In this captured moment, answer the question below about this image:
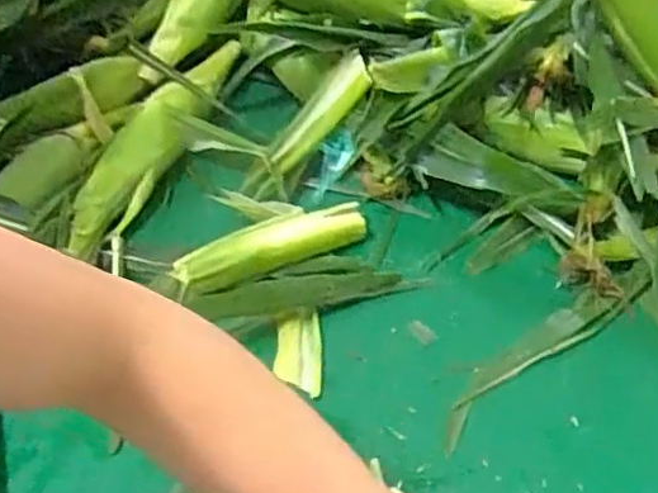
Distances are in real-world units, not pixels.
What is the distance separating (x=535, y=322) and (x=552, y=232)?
0.332 ft

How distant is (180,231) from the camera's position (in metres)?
0.75

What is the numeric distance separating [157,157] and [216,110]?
79 mm

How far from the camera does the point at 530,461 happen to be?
0.52m

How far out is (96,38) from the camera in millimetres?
853

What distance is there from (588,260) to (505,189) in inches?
3.70

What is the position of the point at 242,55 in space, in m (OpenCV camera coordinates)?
(-0.093, -0.207, 0.864)

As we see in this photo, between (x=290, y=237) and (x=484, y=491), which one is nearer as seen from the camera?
(x=484, y=491)

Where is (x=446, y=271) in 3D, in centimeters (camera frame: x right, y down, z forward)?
(10.4, 2.3, 65.5)

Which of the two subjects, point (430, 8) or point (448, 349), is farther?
point (430, 8)

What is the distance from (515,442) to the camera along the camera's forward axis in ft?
1.74

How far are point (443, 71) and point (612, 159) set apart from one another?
0.20 metres

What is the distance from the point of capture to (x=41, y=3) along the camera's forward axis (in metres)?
0.89

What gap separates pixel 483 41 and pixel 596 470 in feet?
1.32

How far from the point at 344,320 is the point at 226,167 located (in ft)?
0.76

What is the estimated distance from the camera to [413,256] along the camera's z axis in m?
0.66

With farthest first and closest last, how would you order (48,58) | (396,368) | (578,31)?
(48,58) > (578,31) > (396,368)

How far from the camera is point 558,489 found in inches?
19.66

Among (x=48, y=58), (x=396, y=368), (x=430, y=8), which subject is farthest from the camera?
(x=48, y=58)

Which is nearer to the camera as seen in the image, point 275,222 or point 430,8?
point 275,222

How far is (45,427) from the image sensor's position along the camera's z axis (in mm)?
569

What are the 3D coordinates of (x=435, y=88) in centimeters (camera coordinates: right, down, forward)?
(9.7, -14.1, 69.4)

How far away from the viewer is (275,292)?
62.1 centimetres
